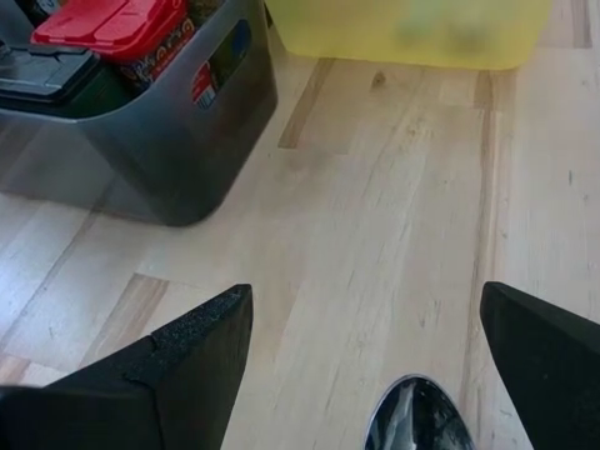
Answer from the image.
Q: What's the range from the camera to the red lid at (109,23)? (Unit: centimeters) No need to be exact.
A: Around 19 cm
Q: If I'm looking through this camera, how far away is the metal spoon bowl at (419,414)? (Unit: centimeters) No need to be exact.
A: Around 13 cm
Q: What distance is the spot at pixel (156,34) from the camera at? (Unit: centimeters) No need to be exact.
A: Around 18 cm
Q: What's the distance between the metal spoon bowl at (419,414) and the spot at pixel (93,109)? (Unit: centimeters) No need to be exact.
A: Around 17 cm
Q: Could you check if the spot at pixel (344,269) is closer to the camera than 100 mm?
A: No
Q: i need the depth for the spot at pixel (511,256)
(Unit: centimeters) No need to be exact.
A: Around 17 cm
